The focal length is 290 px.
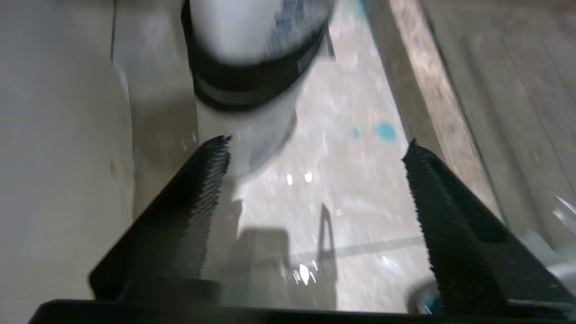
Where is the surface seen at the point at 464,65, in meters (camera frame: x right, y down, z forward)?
(0.227, -0.125, 0.375)

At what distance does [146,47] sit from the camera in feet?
1.07

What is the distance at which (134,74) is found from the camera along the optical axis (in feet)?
1.02

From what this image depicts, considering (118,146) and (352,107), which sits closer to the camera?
(118,146)

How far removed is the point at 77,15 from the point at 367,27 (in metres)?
0.36

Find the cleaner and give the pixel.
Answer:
(242, 40)

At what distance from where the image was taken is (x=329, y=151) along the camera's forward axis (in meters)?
0.33

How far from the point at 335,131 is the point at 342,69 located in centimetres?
9.4

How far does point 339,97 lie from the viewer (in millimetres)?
362

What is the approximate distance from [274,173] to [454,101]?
23.0cm

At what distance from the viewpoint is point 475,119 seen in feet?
1.12

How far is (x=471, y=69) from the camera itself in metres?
0.38

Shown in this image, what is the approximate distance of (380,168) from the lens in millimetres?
338

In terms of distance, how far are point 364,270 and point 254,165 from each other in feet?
0.50

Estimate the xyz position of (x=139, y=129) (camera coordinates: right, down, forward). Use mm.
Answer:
(-152, -32, 291)

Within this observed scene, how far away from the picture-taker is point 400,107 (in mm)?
371
